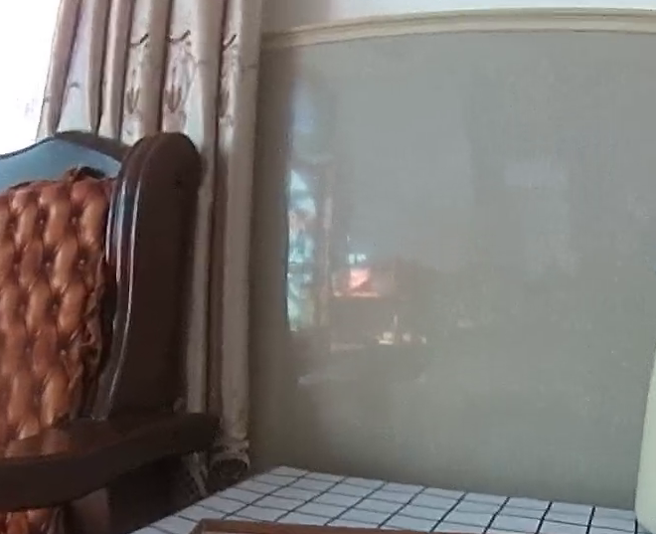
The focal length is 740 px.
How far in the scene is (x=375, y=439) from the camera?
2.869 ft

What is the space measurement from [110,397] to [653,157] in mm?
646

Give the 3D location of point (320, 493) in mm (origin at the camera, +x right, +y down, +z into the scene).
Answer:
(-11, 239, 769)

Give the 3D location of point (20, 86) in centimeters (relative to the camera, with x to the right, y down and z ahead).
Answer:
(-58.8, -36.7, 131.6)

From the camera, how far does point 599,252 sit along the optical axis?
30.89 inches

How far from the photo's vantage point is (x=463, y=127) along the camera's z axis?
859 millimetres

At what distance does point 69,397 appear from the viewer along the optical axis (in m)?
0.78

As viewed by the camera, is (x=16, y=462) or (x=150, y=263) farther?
(x=150, y=263)

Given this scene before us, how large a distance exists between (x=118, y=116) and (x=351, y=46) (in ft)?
1.03

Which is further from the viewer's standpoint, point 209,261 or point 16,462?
point 209,261

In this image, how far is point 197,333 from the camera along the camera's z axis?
915 millimetres

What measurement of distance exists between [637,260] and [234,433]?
1.710ft

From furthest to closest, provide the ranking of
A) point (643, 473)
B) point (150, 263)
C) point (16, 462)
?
point (150, 263), point (643, 473), point (16, 462)

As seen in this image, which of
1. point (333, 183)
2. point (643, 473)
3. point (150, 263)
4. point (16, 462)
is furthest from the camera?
point (333, 183)

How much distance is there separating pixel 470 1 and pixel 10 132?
880 millimetres

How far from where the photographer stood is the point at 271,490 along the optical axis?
0.78 m

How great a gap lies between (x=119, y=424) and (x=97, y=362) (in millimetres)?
86

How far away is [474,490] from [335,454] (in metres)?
0.18

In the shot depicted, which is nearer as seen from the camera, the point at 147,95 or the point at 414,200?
the point at 414,200

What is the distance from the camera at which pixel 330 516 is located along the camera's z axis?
2.265ft

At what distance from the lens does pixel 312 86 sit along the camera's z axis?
94.2 cm

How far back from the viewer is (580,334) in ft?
2.58

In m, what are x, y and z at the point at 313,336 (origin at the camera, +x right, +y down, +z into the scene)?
(-0.018, 0.085, 0.917)
